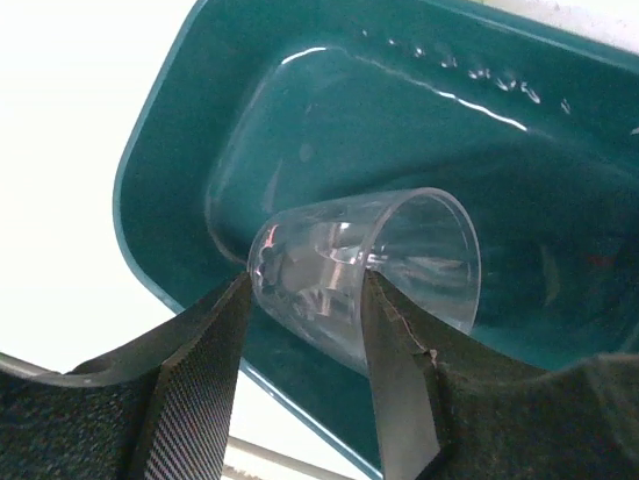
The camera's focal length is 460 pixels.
* **closer: the point at 514,375 or the point at 596,1:** the point at 514,375
* **the point at 468,178 depth from viewpoint:** 21.3 cm
* **farther from viewpoint the point at 179,413 vs the point at 503,465:** the point at 179,413
* **depth at the point at 22,183:** 35.5 cm
* **3D dist the point at 40,470 to the point at 179,413:** 3.4 cm
* **depth at the point at 40,470:** 4.3 cm
